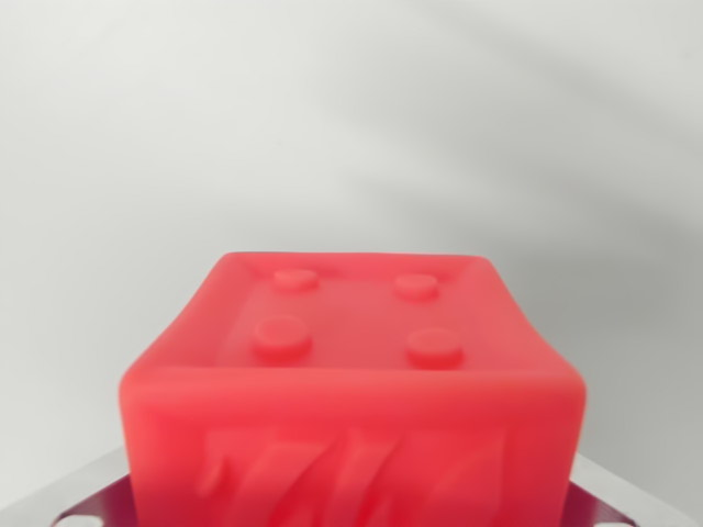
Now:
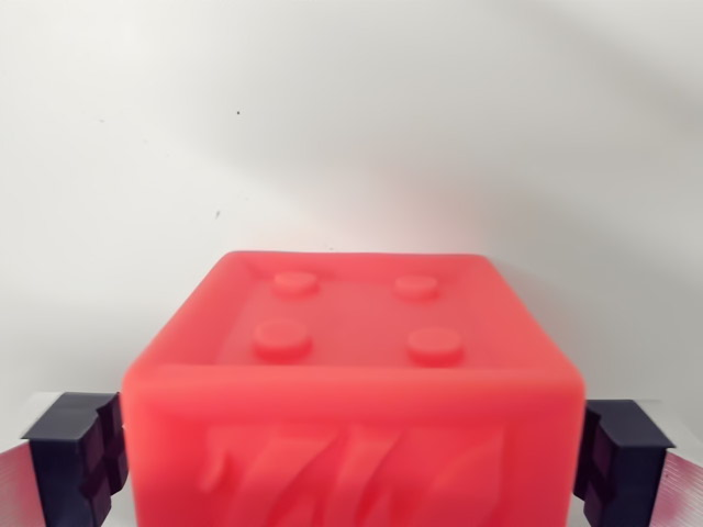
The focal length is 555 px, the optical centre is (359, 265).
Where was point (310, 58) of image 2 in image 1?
[318, 71]
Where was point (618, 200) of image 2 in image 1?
[460, 128]
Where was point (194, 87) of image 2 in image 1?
[267, 86]
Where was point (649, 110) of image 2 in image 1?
[469, 86]
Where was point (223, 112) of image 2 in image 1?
[280, 97]
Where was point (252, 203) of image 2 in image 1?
[294, 138]
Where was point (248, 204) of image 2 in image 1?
[292, 139]
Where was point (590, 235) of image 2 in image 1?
[450, 146]
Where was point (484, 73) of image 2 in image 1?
[395, 73]
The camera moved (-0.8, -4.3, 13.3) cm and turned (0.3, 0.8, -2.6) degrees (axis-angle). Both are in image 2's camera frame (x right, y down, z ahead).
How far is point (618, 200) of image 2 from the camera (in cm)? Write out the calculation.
Match in image 1: (460, 128)
Lens distortion: small
Without the rotation = (460, 128) rotated by (-0.3, -0.8, 2.6) degrees = (458, 136)
Parallax in x = 458 − 618 = -160 px
Pixels from centre = 458 − 359 = 99 px
Depth = (focal length × move right − pixels from centre × move ahead) / parallax = (555 × (-0.8) − 99 × 13.3) / (-160) = (-444 − 1316.7) / (-160) = -1760.7 / (-160) = 11.0 cm
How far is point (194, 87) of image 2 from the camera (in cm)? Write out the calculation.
Match in image 1: (267, 86)
Lens distortion: small
Without the rotation = (267, 86) rotated by (-0.3, -0.8, 2.6) degrees = (267, 85)
Parallax in x = 267 − 194 = 73 px
Pixels from centre = 267 − 359 = -92 px
Depth = (focal length × move right − pixels from centre × move ahead) / parallax = (555 × (-0.8) − (-92) × 13.3) / 73 = (-444 − (-1223.6)) / 73 = 779.6 / 73 = 10.7 cm
